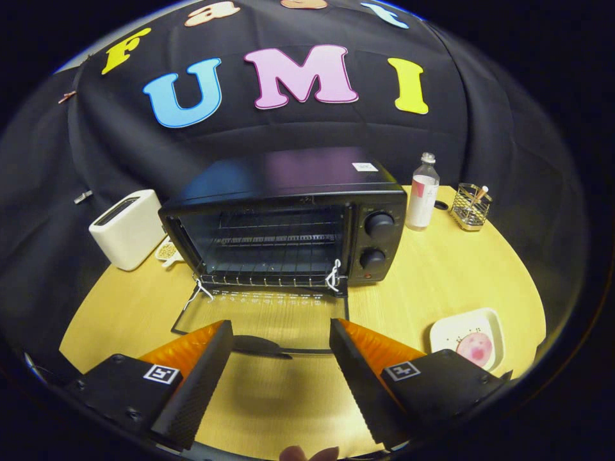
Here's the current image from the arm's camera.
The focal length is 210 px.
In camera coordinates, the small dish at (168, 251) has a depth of 16 inches.
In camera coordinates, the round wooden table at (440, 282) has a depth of 13 inches.
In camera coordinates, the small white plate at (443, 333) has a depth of 9 inches.
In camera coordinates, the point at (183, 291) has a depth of 13 inches.
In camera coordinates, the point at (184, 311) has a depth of 12 inches.
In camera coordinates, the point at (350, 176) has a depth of 10 inches.
